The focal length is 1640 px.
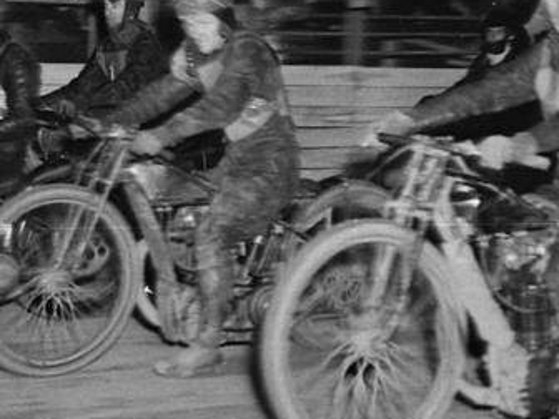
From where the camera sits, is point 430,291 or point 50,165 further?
point 50,165

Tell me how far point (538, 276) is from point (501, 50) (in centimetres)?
317

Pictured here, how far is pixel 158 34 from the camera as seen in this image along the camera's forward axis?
11116 millimetres

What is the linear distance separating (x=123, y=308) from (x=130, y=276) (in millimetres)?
128

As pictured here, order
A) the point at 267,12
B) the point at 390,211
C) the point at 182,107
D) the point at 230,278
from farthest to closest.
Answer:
the point at 267,12
the point at 182,107
the point at 230,278
the point at 390,211

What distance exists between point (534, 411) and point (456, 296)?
1.53ft

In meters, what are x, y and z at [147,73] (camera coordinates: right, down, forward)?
(-0.64, -0.65, 7.86)

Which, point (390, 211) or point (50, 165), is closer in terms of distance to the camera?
point (390, 211)

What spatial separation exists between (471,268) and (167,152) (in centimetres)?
218

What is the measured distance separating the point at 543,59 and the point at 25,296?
234cm

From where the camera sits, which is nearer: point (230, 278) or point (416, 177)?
point (416, 177)

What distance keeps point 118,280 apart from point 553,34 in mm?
2050

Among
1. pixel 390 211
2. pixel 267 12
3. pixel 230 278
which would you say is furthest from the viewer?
pixel 267 12

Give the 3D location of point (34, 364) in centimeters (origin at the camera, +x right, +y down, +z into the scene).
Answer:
(-95, 61, 635)

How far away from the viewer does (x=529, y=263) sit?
18.1 feet

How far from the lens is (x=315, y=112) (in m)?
12.0

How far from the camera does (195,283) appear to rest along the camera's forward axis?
6.77m

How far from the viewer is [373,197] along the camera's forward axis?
6818 mm

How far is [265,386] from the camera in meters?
5.02

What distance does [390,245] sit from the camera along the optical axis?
5146 millimetres

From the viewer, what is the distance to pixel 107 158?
6.54 meters

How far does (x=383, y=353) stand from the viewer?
5.25 metres

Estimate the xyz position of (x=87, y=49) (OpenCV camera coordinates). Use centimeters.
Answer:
(-130, -109, 1103)
